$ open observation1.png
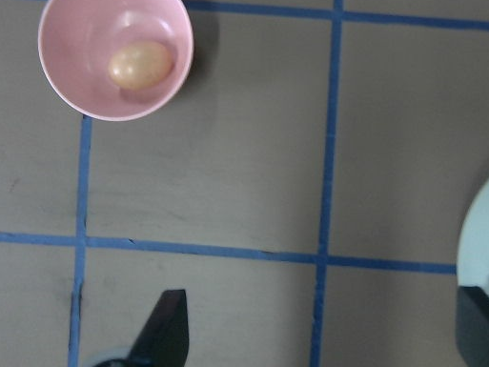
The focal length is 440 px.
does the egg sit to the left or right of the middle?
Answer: left
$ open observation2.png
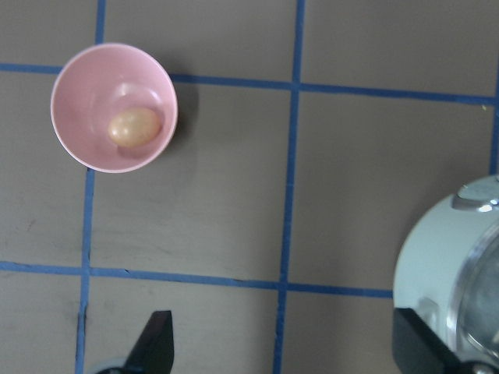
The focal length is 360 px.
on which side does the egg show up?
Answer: left
